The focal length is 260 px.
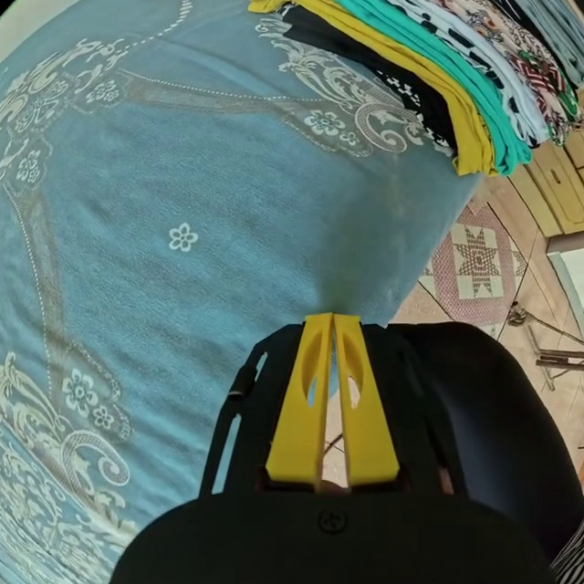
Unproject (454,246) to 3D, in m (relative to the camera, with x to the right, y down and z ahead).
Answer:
(0.749, -0.235, 1.036)

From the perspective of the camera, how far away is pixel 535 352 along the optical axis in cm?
109.9

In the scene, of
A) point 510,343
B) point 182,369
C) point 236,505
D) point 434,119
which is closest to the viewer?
point 236,505

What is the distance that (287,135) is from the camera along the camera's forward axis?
0.881ft

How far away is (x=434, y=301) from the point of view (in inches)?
39.06

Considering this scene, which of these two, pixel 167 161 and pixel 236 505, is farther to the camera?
pixel 167 161

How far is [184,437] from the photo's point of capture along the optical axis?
0.666 ft

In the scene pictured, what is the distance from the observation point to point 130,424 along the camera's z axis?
0.198 metres

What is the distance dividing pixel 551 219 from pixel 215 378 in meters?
2.191

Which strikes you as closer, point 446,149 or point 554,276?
point 446,149

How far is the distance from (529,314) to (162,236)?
5.414 ft

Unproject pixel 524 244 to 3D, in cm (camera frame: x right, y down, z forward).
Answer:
(142.9, -36.4, 117.2)

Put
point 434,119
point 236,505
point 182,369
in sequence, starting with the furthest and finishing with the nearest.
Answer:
point 434,119, point 182,369, point 236,505

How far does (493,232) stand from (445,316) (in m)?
0.616

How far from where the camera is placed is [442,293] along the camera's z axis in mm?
1002

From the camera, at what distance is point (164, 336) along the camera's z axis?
0.220 meters

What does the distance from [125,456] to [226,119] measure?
36.9cm

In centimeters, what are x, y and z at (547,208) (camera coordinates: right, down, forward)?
(171.2, -67.0, 114.9)

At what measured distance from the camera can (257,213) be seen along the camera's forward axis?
25.0 cm

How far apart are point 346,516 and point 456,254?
1.268m

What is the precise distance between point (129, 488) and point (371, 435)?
0.272 m

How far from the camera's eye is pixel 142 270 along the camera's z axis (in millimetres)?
226

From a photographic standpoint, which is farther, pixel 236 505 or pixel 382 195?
pixel 382 195
